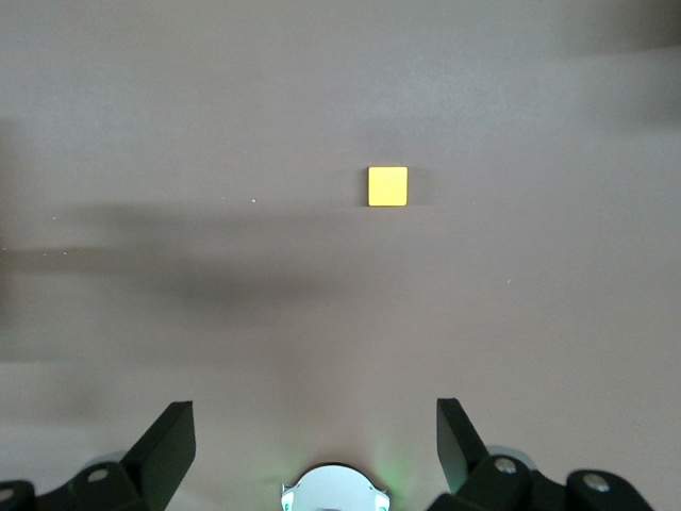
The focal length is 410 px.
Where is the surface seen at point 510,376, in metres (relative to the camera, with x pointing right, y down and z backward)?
(0.263, 0.187, -0.644)

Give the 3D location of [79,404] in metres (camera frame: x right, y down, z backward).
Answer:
(-0.458, 0.255, -0.708)

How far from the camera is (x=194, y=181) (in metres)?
0.593

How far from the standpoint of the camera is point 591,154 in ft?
1.810

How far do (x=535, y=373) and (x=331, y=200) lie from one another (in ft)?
1.363

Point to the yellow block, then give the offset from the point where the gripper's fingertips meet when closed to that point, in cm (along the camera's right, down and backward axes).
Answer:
(387, 185), offset (7.0, -15.4, -37.8)

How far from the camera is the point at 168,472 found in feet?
0.422

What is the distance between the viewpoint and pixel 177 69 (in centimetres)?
55.5

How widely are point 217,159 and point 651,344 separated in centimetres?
70.0

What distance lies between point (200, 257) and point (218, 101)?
0.226 metres

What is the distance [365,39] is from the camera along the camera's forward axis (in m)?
0.532

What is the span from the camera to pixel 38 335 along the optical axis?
2.218 feet

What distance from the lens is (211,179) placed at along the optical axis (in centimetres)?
59.1

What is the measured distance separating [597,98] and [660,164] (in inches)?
4.99

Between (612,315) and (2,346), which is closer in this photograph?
(612,315)

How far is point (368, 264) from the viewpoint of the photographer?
24.04 inches

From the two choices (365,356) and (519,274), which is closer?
(519,274)

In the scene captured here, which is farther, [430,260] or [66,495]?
[430,260]
